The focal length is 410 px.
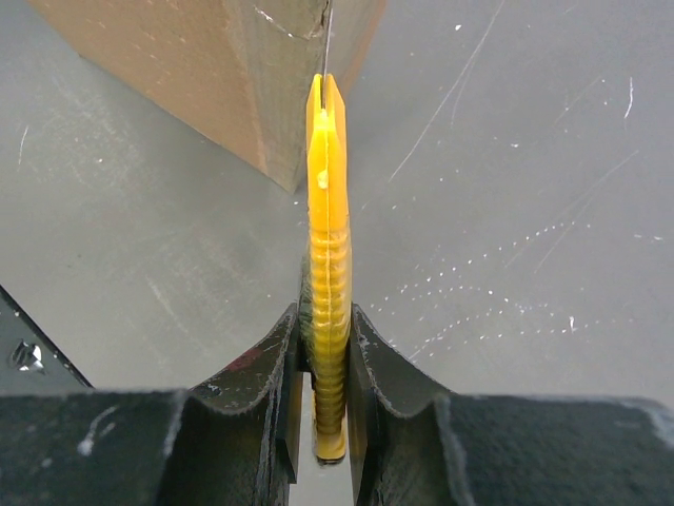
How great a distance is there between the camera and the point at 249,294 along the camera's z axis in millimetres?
305

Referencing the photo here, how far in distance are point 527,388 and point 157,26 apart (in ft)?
1.172

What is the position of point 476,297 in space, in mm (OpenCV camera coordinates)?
(115, 34, 340)

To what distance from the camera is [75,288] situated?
28.2 centimetres

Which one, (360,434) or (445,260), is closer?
(360,434)

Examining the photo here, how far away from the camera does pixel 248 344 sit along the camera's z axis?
30.2 cm

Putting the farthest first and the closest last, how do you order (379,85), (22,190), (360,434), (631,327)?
(631,327) → (379,85) → (22,190) → (360,434)

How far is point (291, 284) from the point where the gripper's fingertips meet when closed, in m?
0.165

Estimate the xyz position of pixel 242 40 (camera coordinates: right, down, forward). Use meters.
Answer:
(-0.035, -0.080, 0.152)

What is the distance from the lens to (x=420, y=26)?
0.348 meters

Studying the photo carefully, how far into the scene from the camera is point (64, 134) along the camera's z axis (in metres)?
0.288

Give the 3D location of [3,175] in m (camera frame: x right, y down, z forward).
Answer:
(-0.228, -0.055, 0.279)

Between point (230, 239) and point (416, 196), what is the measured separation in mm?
151

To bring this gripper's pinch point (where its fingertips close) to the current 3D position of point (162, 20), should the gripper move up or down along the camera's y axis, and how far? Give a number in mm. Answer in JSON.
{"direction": "up", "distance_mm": 118}

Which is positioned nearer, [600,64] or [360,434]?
[360,434]

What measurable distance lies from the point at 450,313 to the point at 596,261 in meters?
0.149

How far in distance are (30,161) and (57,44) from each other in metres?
0.087

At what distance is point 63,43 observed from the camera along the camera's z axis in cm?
29.2

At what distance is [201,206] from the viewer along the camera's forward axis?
0.303 meters

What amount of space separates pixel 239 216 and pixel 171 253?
0.056 m

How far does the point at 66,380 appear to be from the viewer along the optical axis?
0.275m

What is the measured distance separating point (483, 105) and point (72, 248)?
0.342 meters

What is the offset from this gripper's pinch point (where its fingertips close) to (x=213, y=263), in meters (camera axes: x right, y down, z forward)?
(-0.087, -0.015, 0.152)

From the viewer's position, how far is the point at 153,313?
0.954ft

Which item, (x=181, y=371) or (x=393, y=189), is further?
(x=393, y=189)

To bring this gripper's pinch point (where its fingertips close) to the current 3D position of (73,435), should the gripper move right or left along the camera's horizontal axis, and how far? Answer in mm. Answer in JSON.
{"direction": "left", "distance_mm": 16}

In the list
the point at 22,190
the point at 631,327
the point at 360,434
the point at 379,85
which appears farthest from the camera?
the point at 631,327
